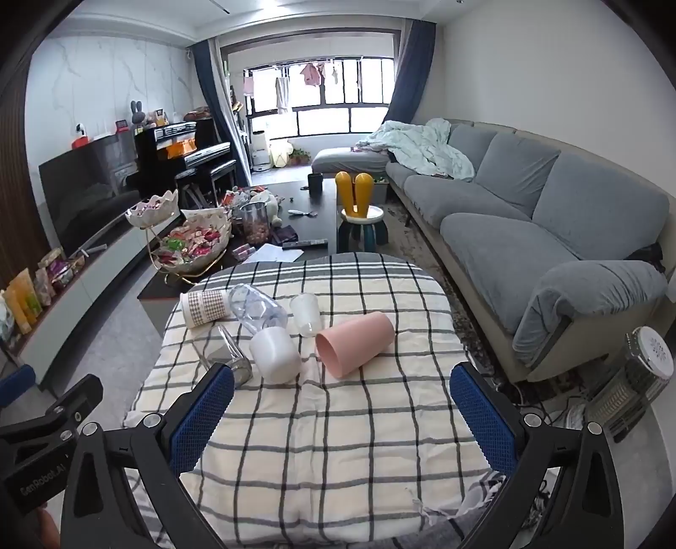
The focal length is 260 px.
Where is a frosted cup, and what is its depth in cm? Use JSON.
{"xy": [303, 305], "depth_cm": 44.9}
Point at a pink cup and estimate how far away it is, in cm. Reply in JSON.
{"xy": [346, 346], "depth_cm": 35.0}
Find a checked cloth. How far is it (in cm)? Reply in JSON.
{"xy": [313, 460], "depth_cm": 27.6}
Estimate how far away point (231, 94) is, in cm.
303.4
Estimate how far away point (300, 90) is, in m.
3.498
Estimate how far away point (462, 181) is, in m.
1.598
